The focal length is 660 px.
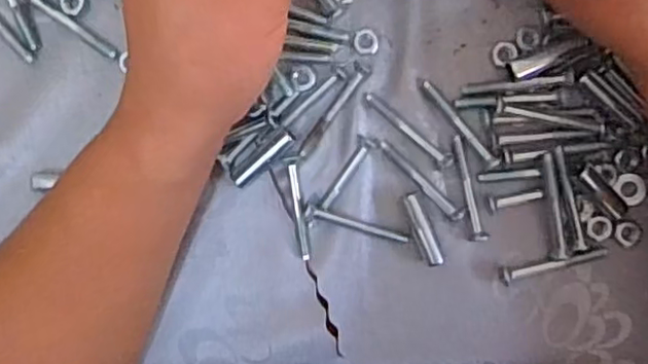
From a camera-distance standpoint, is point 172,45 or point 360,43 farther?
point 360,43

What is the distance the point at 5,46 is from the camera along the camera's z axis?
34.9 cm

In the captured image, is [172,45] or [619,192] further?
[619,192]

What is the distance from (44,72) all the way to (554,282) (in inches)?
11.48

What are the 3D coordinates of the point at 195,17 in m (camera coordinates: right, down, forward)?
(-0.048, -0.061, 0.248)

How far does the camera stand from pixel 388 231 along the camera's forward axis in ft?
1.142

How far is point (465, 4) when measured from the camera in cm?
34.3

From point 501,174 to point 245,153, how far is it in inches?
5.27

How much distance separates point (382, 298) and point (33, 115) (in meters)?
0.210

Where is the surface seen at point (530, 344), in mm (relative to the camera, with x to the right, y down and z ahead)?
(110, 87, 353)

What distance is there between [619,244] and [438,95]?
0.123 meters

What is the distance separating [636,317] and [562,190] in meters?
0.082

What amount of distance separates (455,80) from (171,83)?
0.156 meters

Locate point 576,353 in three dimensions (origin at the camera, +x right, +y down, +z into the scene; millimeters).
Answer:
(134, 91, 353)

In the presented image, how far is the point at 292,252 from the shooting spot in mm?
351

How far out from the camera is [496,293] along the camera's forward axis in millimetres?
352

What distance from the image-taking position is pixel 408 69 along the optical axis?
344 millimetres

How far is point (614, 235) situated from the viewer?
346 millimetres

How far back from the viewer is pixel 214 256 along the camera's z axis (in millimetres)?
356

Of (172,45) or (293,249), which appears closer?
(172,45)

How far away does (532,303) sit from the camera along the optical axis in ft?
1.151
